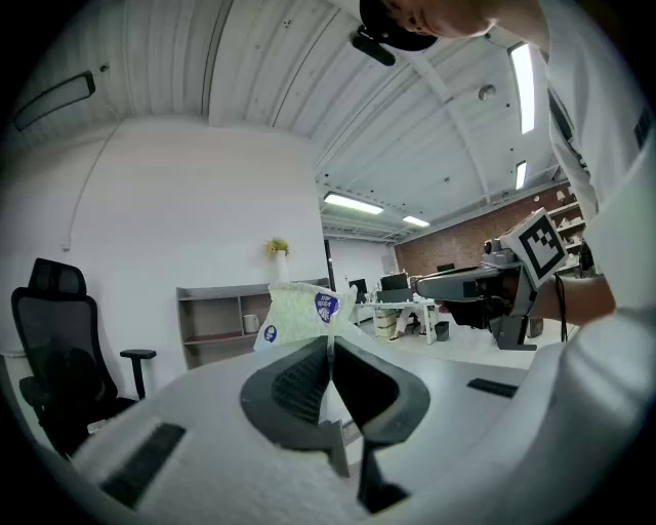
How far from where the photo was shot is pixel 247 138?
1047mm

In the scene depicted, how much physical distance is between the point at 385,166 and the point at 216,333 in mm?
2807

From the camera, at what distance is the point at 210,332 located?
2.216ft

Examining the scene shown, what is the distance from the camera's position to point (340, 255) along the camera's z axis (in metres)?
4.432

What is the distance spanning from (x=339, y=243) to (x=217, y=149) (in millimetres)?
3836

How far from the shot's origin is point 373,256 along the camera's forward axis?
5149 millimetres

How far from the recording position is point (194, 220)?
0.743 metres

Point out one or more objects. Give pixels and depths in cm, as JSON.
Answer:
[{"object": "pack", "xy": [298, 314], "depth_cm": 12.0}]

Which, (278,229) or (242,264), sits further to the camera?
(278,229)

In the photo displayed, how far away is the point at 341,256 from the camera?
14.600 ft

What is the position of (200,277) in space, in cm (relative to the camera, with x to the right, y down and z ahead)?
(-71.8, 8.9, 71.4)

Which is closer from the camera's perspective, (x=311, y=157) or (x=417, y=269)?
(x=311, y=157)

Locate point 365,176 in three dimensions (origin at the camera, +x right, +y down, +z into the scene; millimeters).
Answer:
(598, -1409, 2351)

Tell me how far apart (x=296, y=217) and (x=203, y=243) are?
2.179 feet

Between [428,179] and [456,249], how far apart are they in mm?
2966

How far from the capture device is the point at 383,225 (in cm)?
438.5

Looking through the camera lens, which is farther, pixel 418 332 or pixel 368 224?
pixel 368 224

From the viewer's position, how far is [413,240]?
520.8 cm
